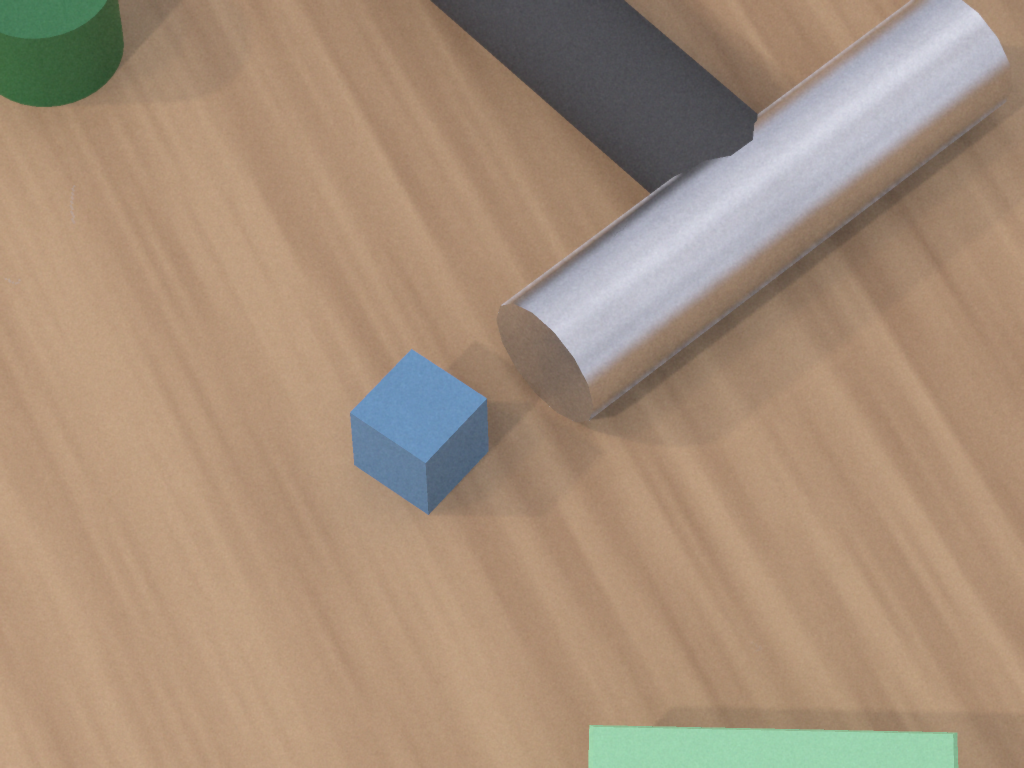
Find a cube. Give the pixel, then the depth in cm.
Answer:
(419,431), 80.1 cm

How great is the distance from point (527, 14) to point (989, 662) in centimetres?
15.7

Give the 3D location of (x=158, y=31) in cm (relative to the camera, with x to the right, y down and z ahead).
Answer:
(-7.1, -7.0, 87.6)

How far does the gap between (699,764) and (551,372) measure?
93 mm

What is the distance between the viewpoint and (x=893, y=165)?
0.835m

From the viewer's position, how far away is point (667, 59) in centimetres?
83.9

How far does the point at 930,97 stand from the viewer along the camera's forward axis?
32.89 inches

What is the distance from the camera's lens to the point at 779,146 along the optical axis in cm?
82.5

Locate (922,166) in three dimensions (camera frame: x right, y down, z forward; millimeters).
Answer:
(80, -42, 855)

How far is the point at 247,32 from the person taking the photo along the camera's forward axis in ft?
2.872

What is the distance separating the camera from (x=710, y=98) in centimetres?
83.3

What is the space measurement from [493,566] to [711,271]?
2.70 inches

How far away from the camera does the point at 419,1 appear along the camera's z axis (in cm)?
87.9

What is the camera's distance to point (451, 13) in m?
0.863

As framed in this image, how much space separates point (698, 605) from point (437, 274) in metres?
0.089

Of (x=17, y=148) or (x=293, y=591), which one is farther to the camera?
(x=17, y=148)
